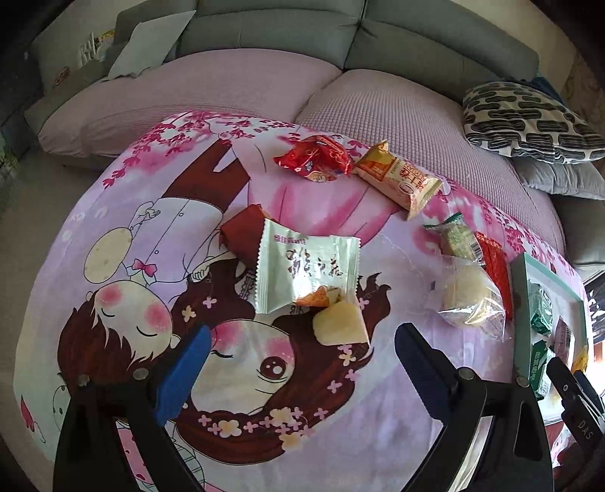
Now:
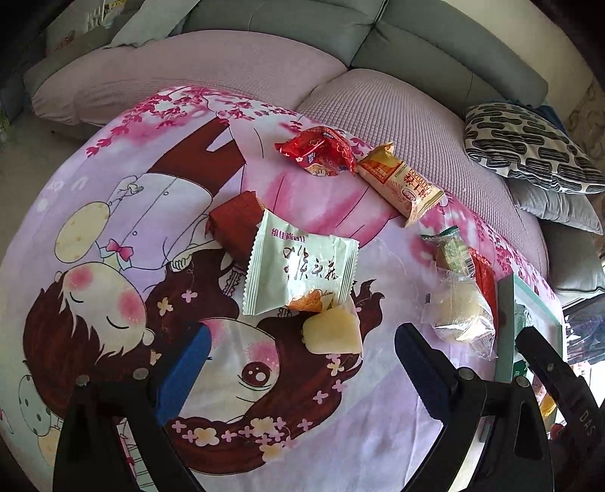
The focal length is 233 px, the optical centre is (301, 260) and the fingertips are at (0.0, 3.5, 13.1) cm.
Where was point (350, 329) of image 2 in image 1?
[354, 321]
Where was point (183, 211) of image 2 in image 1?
[198, 228]
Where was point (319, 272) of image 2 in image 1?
[322, 270]
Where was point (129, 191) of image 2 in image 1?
[147, 215]
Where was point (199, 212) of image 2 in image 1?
[212, 228]
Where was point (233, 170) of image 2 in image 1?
[240, 187]
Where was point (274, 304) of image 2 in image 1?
[282, 302]
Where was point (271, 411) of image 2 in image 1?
[288, 402]
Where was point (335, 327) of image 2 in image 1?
[340, 319]
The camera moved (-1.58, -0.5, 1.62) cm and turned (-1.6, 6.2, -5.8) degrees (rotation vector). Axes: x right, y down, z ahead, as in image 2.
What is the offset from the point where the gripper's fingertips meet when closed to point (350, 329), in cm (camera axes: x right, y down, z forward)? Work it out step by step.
Match in image 1: (354, 321)
Lens distortion: small
With the camera's turn undone = (354, 321) rotated by (1.6, -6.2, 5.8) degrees = (322, 317)
Parallax in x = 322 − 350 = -28 px
Pixels from centre = 322 − 301 = 21 px
Depth = (focal length × move right − pixels from centre × move ahead) / parallax = (233 × (-1.58) − 21 × 1.62) / (-28) = (-368.14 − 34.02) / (-28) = -402.16 / (-28) = 14.4 cm
Right of the camera ≈ 3.2 cm
Down from the camera ≈ 4.5 cm
Offset = (right, down, depth) − fingertips = (3.2, 4.5, 14.4) − (0.0, 3.5, 13.1) = (3.2, 1.0, 1.3) cm
Is that point where the fingertips would close? maybe
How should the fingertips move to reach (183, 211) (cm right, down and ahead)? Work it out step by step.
Match in image 1: (198, 228)
Lens distortion: too large to triangulate
Depth ≈ 17.0 cm
Right of the camera ≈ -9.6 cm
Down from the camera ≈ -4.0 cm
Offset = (right, down, depth) − fingertips = (-9.6, -4.0, 17.0) − (0.0, 3.5, 13.1) = (-9.6, -7.5, 3.9) cm
Is that point where the fingertips would close? no
